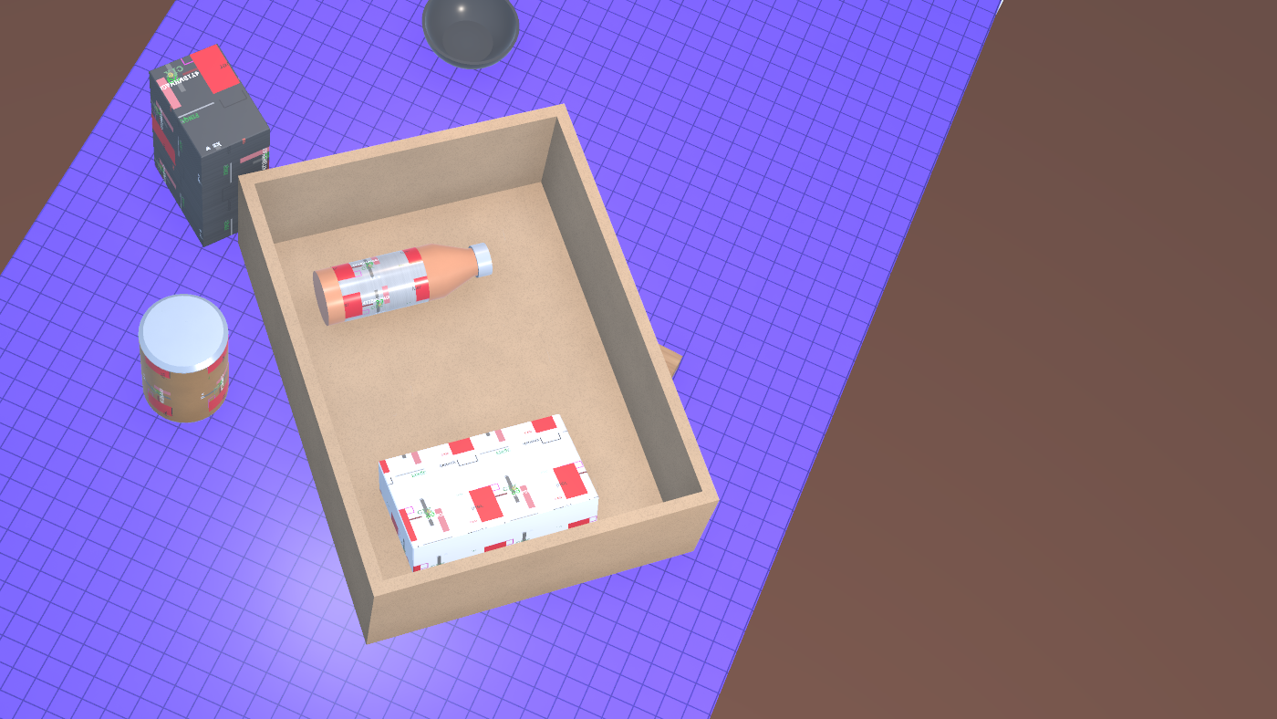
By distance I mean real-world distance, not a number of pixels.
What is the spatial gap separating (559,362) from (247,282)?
11.44 inches

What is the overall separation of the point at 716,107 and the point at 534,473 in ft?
1.51

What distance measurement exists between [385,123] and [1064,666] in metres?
1.36

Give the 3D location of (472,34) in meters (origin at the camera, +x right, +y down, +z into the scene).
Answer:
(-0.161, -0.315, 2.178)

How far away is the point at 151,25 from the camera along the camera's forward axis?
3219 mm

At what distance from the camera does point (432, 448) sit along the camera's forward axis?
1943mm

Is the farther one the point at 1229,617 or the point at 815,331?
the point at 1229,617

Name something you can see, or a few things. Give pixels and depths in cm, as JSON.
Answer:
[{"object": "box", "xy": [487, 492], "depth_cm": 191.6}, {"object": "bowl", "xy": [471, 31], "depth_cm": 218.0}]

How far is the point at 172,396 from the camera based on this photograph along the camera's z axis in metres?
1.91

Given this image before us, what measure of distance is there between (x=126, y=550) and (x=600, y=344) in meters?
0.46

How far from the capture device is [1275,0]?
356.9cm

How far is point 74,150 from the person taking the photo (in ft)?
10.21

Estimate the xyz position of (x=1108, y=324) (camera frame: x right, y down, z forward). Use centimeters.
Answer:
(68.1, -5.1, 325.7)

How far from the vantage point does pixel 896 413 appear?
3.14 metres

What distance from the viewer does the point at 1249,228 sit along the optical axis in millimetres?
3370

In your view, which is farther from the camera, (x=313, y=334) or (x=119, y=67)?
(x=119, y=67)

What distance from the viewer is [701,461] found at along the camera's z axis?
6.203 feet

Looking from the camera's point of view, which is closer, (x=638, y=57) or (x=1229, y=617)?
(x=638, y=57)
